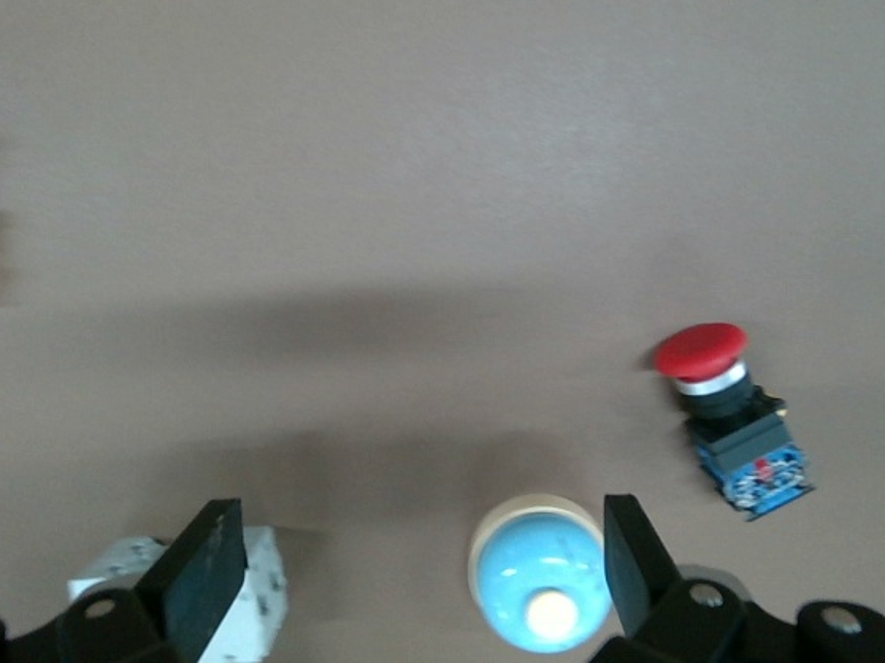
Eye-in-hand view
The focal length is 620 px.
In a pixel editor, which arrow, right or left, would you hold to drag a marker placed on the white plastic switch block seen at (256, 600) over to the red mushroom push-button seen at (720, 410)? Right
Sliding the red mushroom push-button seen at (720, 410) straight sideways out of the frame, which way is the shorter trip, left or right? Right
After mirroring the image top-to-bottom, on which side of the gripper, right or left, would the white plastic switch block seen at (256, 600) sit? Left
